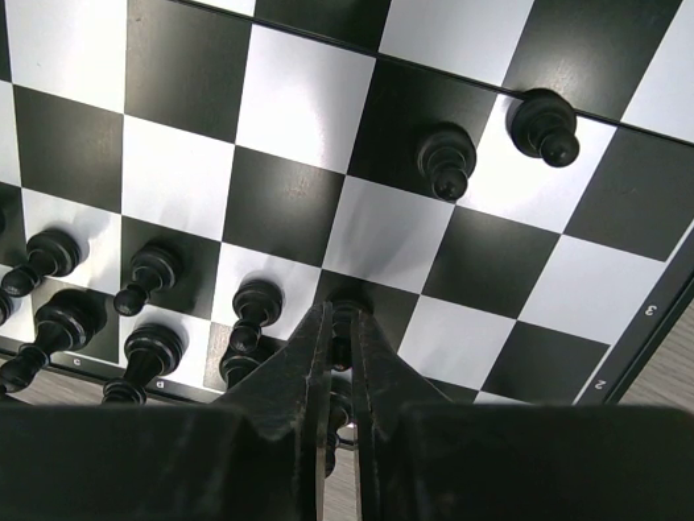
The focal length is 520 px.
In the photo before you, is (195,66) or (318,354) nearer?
(318,354)

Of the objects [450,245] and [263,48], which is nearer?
[263,48]

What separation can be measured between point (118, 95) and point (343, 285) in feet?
0.271

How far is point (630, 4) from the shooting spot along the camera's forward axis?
115 mm

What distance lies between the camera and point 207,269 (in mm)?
163

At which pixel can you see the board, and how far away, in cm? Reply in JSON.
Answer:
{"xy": [546, 288], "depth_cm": 15.3}

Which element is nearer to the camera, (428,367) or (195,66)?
(195,66)

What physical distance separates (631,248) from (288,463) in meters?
0.123

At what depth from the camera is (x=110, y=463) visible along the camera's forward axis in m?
0.032

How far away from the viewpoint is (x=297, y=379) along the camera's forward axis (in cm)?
9.3

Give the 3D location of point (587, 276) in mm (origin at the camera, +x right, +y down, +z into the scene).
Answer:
(70, 5, 150)

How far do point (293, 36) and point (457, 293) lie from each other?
0.086m

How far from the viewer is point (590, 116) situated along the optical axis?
12.8 centimetres

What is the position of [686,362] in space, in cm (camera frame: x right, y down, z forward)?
(12.0, 3.6, 18.1)

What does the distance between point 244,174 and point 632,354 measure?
132mm

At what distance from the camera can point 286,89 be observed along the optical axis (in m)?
0.132

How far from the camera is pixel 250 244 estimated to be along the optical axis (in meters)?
0.156

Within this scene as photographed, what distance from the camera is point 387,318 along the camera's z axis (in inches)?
6.48
